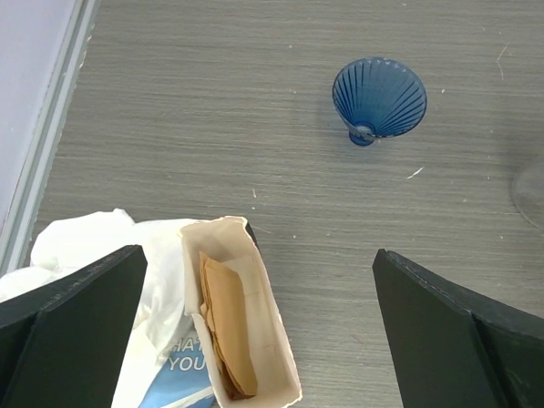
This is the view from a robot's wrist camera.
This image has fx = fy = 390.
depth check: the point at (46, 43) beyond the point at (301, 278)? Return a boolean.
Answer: true
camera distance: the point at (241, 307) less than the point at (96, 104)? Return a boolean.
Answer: true
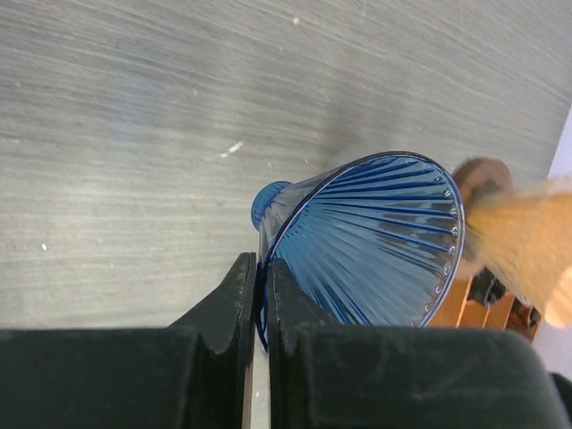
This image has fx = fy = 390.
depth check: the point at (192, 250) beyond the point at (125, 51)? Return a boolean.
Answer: true
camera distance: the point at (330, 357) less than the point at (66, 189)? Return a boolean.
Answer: true
